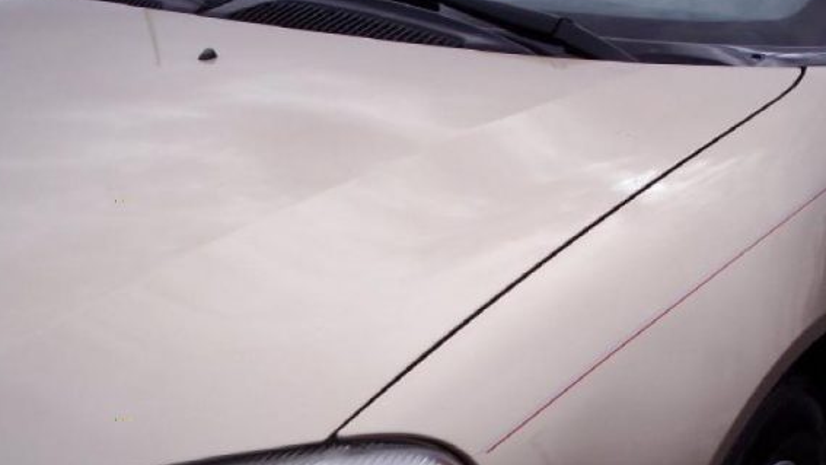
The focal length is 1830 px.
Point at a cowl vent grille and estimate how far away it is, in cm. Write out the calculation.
Location: (344, 24)
Opposite edges: (230, 15), (461, 41)
Span in the image = √((461 - 230)² + (41 - 15)²) = 232 px
True span ≈ 25.3 cm
Distance from the camera = focal length × true span / span in the image = 1830 × 25.3 / 232 = 199.6 cm
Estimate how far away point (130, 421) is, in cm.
146.8
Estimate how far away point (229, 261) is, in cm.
160.1
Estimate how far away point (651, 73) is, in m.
1.867
